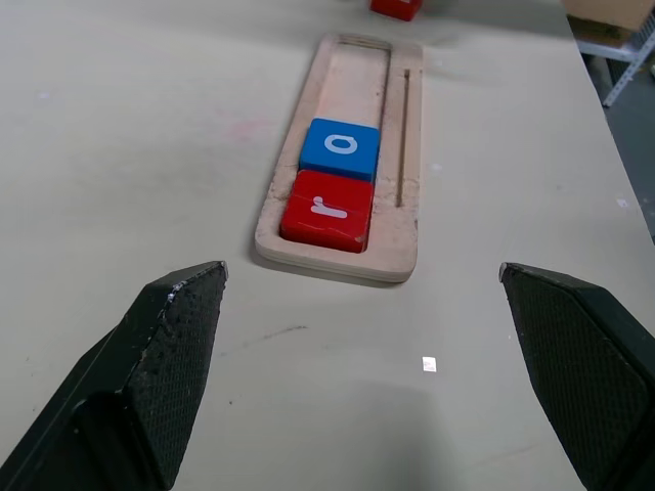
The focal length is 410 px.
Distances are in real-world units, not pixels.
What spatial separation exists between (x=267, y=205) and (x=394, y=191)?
0.176 ft

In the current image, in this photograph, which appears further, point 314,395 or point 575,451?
point 314,395

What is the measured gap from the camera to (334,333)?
138 millimetres

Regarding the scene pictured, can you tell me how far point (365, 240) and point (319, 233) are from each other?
0.73 inches

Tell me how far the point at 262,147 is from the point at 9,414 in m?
0.135

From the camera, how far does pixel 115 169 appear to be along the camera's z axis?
17.3 cm

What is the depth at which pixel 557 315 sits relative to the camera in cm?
7.9

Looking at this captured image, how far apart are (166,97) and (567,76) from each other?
0.246 m

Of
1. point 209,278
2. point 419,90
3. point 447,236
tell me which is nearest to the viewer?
point 209,278

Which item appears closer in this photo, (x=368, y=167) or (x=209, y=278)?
(x=209, y=278)

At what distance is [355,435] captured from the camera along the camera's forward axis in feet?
0.390

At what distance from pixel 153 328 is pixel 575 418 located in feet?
0.248

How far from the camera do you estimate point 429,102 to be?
8.67 inches

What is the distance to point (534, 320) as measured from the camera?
8.7cm

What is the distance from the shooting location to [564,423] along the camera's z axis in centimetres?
7.6

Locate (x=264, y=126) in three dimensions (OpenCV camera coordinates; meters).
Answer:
(-0.031, -0.059, 0.198)

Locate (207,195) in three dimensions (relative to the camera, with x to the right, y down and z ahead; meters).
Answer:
(-0.051, -0.021, 0.169)

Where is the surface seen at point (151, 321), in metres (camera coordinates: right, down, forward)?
(-0.029, 0.012, 0.066)

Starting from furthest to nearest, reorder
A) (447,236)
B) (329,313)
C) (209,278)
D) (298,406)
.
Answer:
(447,236) > (329,313) > (298,406) > (209,278)

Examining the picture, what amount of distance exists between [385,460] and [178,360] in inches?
2.92

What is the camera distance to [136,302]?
0.071 meters

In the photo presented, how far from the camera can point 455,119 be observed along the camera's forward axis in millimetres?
215

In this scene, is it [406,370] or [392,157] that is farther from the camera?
[392,157]
